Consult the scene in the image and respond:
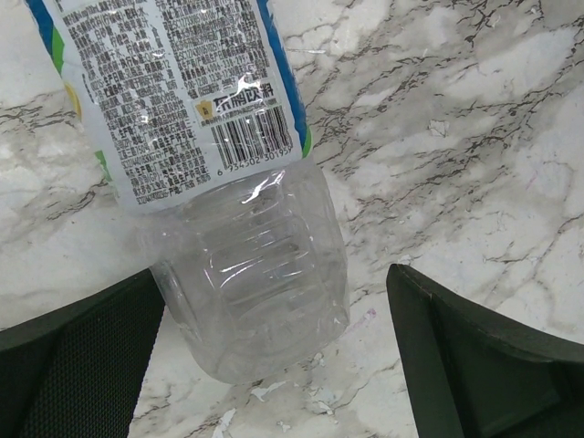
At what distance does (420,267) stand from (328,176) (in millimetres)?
72

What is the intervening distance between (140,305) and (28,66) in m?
0.102

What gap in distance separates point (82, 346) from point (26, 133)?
10.5cm

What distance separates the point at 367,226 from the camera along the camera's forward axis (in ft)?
0.640

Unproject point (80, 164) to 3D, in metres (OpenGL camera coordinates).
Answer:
(-0.085, 0.022, -0.160)

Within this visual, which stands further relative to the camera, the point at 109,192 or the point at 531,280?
the point at 531,280

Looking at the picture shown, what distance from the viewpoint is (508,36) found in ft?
0.625

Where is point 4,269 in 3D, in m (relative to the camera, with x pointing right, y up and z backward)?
(-0.118, -0.021, -0.161)

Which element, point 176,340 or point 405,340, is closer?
point 405,340

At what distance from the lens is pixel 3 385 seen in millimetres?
64

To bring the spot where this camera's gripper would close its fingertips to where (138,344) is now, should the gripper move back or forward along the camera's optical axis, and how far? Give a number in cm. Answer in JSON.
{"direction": "back", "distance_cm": 2.8}

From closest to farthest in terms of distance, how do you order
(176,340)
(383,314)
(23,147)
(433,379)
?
(433,379)
(23,147)
(176,340)
(383,314)

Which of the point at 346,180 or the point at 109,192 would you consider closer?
the point at 109,192

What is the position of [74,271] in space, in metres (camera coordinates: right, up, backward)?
(-0.093, -0.022, -0.168)

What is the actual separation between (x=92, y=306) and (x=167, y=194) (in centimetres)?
3.4

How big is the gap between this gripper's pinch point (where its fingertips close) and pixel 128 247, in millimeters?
69

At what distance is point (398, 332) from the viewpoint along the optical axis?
0.137 meters

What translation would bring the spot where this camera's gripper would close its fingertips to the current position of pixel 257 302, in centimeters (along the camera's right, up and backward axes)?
(-0.6, -0.9, 1.1)

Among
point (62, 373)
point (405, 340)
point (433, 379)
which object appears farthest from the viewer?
point (405, 340)

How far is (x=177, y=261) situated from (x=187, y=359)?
8.8 centimetres

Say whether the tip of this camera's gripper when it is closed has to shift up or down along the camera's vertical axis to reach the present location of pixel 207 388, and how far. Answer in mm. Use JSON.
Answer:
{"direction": "down", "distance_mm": 63}

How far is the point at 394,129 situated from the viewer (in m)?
0.187

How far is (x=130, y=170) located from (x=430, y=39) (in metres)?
0.149

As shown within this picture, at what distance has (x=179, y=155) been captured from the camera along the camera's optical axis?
0.347 feet

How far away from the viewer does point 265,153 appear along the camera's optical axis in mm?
111

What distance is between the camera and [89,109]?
0.327ft

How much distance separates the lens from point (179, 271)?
123mm
